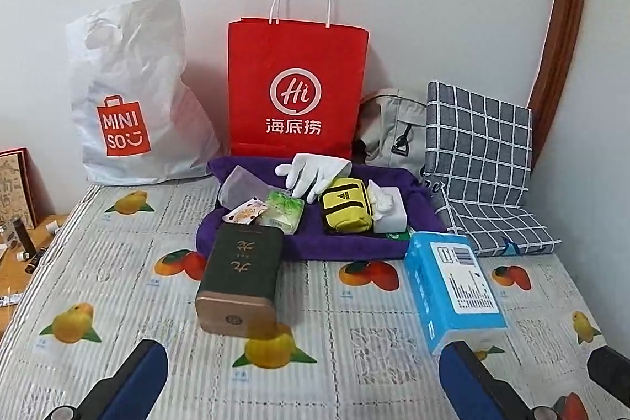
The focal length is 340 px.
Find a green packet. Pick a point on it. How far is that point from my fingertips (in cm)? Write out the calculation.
Where the fingertips would meet: at (302, 336), depth: about 13.1 cm
Green packet: at (282, 214), depth: about 47.3 cm
Ahead = object depth - fingertip depth = 47.3 - 13.1 = 34.2 cm
Right of the fingertips: about -2.9 cm
Down from the fingertips: about -8.1 cm
Straight-line distance = sqrt(ahead^2 + right^2 + down^2) = sqrt(34.2^2 + (-2.9)^2 + (-8.1)^2) = 35.3 cm
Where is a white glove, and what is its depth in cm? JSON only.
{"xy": [310, 172], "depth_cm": 54.6}
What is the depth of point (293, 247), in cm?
43.8
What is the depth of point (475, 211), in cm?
56.3
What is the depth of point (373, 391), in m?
0.32
